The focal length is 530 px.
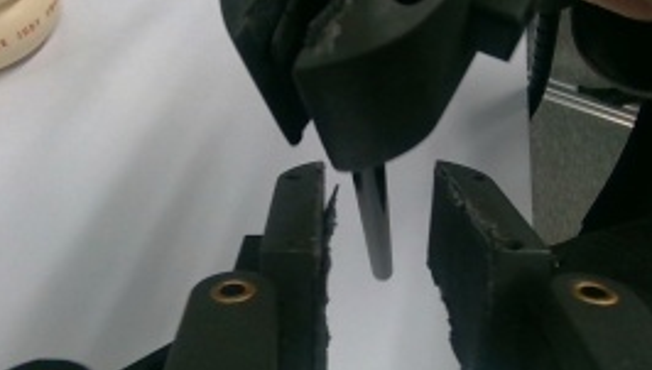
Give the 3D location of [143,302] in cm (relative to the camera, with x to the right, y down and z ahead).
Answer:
(-6.9, 4.4, 20.3)

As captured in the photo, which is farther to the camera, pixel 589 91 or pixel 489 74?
pixel 589 91

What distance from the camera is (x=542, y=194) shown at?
1.08 metres

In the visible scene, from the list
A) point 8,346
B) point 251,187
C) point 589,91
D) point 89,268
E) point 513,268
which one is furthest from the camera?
point 589,91

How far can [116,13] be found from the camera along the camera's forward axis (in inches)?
11.48

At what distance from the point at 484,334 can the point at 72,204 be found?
190mm

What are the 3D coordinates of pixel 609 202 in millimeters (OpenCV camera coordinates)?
(230, 14, 427)

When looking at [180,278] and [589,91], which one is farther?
[589,91]

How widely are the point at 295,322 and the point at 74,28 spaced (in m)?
0.26

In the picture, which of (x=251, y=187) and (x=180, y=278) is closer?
(x=180, y=278)

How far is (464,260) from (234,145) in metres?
0.18

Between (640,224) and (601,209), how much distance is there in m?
0.07

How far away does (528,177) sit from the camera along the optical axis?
0.918ft

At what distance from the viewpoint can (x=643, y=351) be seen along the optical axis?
0.06 metres

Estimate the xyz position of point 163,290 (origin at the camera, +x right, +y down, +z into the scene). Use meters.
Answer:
(-0.063, 0.041, 0.207)

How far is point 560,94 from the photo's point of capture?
4.206 ft

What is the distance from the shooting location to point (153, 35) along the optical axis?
287 mm

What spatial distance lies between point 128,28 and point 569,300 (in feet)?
0.91

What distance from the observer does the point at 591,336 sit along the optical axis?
0.06m

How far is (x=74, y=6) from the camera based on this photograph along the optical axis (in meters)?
0.29

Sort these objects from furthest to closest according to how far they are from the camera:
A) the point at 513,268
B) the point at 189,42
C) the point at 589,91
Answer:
the point at 589,91, the point at 189,42, the point at 513,268

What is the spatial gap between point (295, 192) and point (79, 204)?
160mm

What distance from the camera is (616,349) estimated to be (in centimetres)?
6.2
